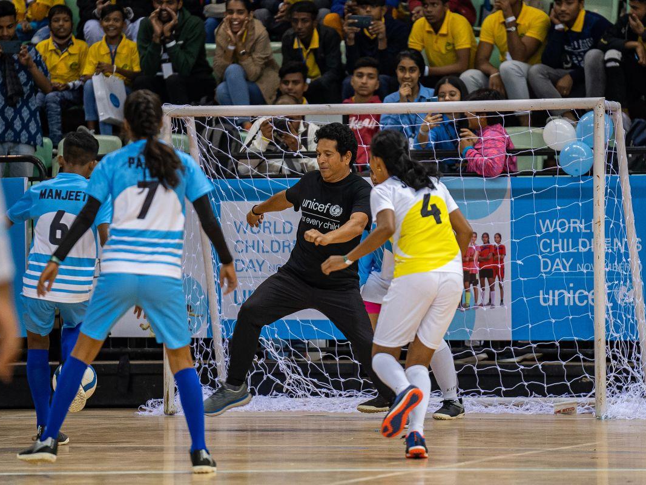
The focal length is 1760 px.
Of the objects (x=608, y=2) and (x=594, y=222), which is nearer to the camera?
(x=594, y=222)

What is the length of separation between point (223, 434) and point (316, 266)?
1446mm

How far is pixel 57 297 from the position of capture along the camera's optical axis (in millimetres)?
11918

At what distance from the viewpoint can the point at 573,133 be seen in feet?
53.8

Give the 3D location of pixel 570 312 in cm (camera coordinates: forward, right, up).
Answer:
(1592, 223, -63)

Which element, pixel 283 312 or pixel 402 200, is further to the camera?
pixel 283 312

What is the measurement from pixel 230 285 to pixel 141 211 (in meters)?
0.69

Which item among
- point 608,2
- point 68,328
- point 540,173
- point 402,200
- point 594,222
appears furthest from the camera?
point 608,2

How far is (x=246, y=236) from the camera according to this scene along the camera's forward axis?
55.0 ft

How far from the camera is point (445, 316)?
1035cm

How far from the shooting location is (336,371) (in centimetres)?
1702

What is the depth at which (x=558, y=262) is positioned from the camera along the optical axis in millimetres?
15986

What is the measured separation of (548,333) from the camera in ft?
52.1

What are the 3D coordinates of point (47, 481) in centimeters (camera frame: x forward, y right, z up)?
(859, -134, -116)

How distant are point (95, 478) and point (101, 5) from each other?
15100 millimetres

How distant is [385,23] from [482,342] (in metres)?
6.13

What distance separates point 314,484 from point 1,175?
35.3 ft

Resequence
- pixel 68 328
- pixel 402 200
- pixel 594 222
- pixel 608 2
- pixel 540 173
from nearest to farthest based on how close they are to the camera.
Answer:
1. pixel 402 200
2. pixel 68 328
3. pixel 594 222
4. pixel 540 173
5. pixel 608 2

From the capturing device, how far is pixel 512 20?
65.8 ft

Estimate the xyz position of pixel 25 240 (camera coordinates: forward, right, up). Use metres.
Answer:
(16.82, -2.83, 0.02)

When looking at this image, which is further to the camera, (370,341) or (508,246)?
(508,246)

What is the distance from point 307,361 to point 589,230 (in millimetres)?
2996

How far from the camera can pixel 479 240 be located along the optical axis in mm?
16225
